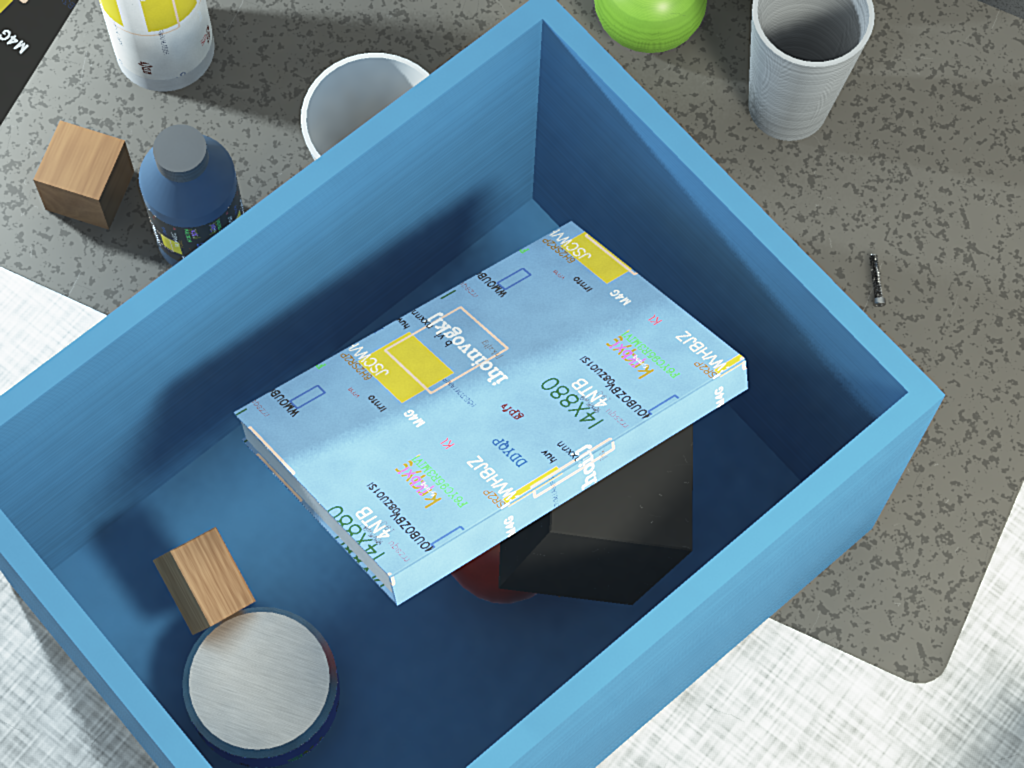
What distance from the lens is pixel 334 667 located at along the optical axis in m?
1.259

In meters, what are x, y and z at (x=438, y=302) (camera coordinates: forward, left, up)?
(1.200, 0.039, 0.043)

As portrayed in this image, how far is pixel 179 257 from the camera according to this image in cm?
136.0

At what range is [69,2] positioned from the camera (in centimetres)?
224.7

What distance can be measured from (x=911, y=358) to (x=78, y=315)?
1.640 feet

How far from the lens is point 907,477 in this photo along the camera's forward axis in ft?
4.399

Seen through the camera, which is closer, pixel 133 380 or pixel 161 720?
pixel 161 720

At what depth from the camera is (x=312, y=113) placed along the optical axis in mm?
1332

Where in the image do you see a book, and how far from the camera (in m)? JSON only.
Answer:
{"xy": [488, 408], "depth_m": 1.139}

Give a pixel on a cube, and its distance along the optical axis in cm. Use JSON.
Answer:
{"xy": [84, 174], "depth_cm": 135.6}

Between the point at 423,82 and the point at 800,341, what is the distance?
23.8cm

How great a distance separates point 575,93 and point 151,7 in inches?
10.71

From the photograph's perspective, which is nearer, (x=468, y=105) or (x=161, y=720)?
(x=161, y=720)

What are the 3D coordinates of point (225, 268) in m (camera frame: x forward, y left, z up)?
(1.155, 0.145, 0.058)

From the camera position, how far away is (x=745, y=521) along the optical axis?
4.351 ft

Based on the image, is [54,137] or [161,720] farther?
[54,137]

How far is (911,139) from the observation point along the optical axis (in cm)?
142.0

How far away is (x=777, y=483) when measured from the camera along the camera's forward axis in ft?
4.380

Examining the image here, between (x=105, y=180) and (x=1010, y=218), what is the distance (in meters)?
0.549
